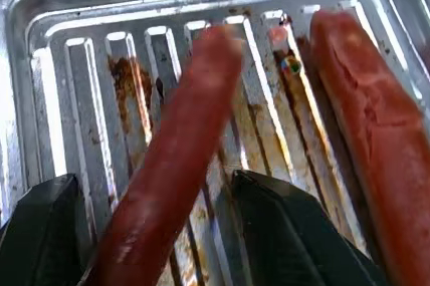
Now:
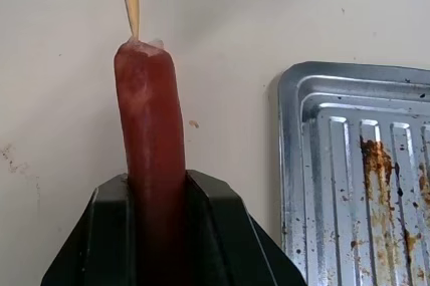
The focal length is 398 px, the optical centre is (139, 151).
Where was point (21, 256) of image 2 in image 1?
out of view
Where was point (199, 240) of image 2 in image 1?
on the gripper
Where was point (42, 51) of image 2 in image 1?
out of view
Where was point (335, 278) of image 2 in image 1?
hidden
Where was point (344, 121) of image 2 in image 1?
[85, 42]
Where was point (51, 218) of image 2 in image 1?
out of view
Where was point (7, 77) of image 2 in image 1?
out of view
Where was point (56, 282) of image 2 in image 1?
on the gripper
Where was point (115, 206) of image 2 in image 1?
on the gripper
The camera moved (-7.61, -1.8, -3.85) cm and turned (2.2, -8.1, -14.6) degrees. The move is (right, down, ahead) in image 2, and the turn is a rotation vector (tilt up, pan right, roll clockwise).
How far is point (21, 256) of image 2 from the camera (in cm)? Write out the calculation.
In image 1: out of view, so can't triangulate
Depth ≈ 14.9 cm
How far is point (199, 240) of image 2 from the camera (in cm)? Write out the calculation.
In image 1: it moves with the camera, so can't triangulate
Depth ≈ 7.7 cm
